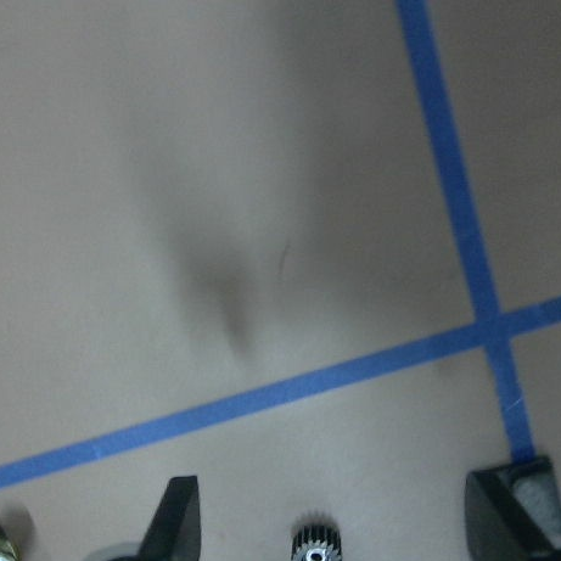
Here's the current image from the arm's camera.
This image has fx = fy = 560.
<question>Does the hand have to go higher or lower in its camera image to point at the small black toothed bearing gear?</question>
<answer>Down.</answer>
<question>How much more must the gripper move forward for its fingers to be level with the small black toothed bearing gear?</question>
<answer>Approx. 3.5 inches.</answer>
